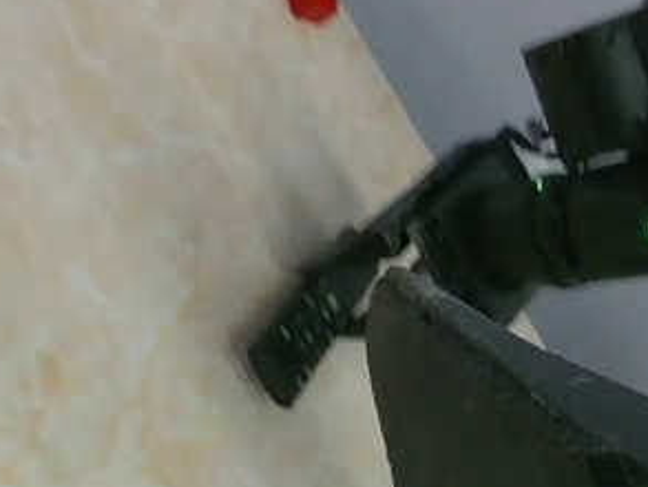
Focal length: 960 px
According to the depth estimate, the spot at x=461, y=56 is 825 mm from the camera.
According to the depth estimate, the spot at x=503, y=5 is 796 mm from the camera.
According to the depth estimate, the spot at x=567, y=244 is 492 mm from the camera.
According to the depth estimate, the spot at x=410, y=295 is 140 mm from the camera.
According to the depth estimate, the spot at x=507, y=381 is 111 mm from the camera.
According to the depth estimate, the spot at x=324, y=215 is 640 mm from the camera.
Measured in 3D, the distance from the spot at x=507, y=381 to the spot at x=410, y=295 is 31 mm.
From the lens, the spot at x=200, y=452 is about 481 mm away.
